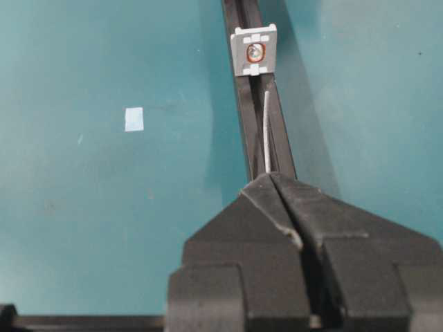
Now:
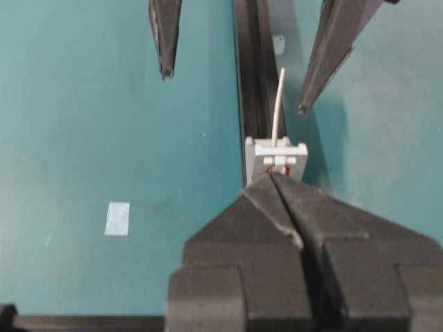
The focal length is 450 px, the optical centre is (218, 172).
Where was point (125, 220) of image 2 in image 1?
[140, 120]
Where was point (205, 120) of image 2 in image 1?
[198, 39]
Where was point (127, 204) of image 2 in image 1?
[141, 108]
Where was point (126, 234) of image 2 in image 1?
[142, 129]
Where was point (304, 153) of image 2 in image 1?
[274, 30]
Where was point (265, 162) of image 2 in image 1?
[244, 41]
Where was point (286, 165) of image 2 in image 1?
[261, 42]
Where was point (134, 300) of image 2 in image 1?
[155, 174]
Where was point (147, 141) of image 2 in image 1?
[151, 60]
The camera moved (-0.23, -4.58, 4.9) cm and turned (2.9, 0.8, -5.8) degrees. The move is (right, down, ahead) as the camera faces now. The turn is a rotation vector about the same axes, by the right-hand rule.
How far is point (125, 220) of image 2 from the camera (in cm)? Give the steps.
Match in image 1: (140, 120)
Lens distortion: small
Without the rotation = (140, 120) rotated by (-2.9, -0.8, 5.8) degrees = (138, 135)
Parallax in y = 135 - 220 = -85 px
Pixels from centre = 135 - 172 = -37 px
Depth = (focal length · move down - pixels from centre · move ahead) / parallax = (450 · (-4.58) - (-37) · 4.9) / (-85) = (-2061 - (-181.3)) / (-85) = -1879.7 / (-85) = 22.1 cm
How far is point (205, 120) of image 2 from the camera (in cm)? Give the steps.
Match in image 1: (198, 39)
Lens distortion: small
Without the rotation = (198, 39) rotated by (-2.9, -0.8, 5.8) degrees = (204, 62)
Parallax in y = 62 - 120 = -58 px
Pixels from centre = 62 - 172 = -110 px
Depth = (focal length · move down - pixels from centre · move ahead) / parallax = (450 · (-4.58) - (-110) · 4.9) / (-58) = (-2061 - (-539)) / (-58) = -1522 / (-58) = 26.2 cm
